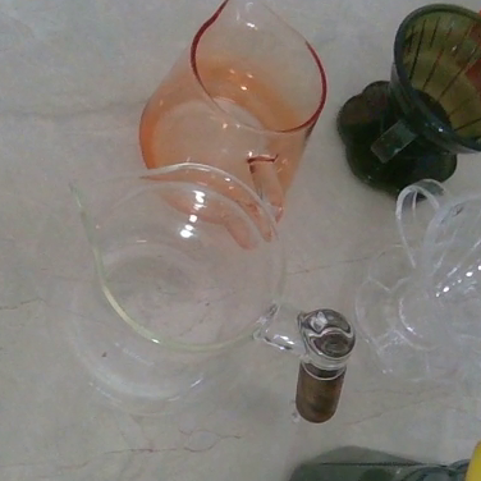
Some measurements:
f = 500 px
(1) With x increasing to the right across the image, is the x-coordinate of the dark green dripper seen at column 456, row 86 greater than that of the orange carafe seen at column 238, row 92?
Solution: yes
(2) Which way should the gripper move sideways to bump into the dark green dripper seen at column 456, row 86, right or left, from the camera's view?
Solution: right
